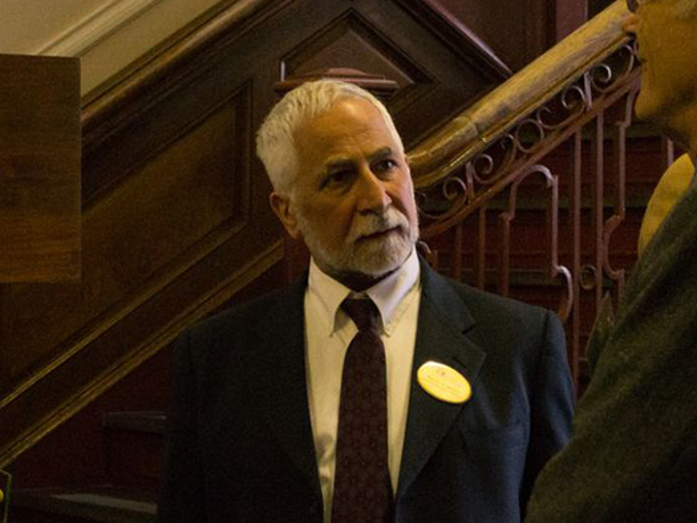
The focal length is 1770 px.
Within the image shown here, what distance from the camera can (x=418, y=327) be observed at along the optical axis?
275cm

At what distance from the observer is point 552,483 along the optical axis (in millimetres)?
1743

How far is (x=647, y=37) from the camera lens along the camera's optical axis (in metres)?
1.93

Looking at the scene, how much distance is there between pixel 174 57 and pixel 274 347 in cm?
277

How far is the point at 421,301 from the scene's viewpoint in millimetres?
2785

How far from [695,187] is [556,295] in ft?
10.6

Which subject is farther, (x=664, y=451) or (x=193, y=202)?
(x=193, y=202)

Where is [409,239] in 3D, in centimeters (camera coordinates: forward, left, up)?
(284, -10, 4)

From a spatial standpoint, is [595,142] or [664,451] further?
[595,142]

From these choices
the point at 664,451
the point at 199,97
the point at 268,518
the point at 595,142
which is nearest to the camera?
the point at 664,451

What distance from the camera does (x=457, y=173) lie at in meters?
4.44

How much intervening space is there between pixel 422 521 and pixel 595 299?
7.90 ft

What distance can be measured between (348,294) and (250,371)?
20cm

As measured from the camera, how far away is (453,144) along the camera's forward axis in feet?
14.0

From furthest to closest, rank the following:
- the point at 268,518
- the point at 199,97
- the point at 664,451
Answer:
1. the point at 199,97
2. the point at 268,518
3. the point at 664,451

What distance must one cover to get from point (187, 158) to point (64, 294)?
59 cm

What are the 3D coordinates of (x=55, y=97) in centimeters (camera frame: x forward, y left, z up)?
(318, 53, 30)

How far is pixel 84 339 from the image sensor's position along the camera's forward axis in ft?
17.5

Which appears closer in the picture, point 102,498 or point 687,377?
point 687,377

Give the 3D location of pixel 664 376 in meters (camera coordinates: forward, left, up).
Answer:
(1.69, -0.30, -0.11)

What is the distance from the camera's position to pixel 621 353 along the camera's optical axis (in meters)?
1.74

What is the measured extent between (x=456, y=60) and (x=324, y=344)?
3.55 meters

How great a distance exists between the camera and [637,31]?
1.98 meters
